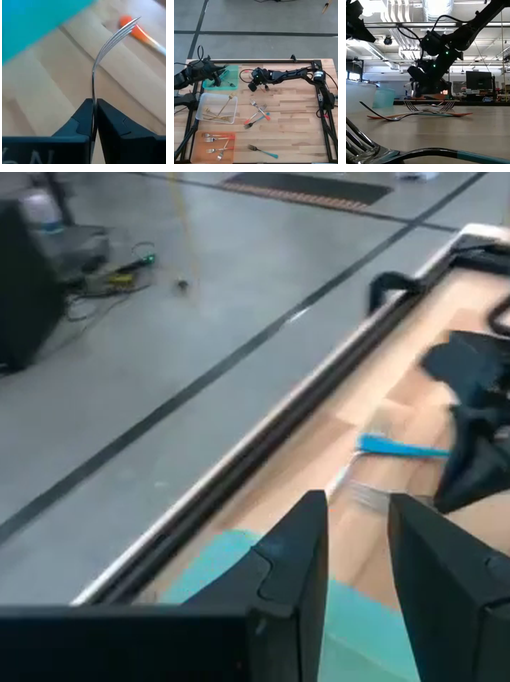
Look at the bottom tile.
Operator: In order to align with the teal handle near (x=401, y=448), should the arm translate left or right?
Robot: Right.
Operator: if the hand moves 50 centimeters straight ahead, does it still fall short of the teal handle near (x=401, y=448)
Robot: No.
